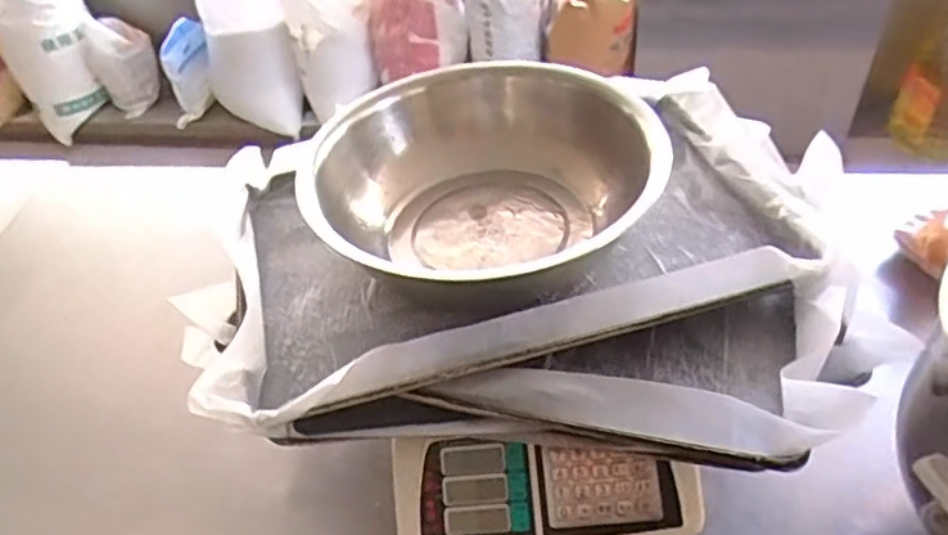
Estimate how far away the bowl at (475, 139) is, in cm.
78.5
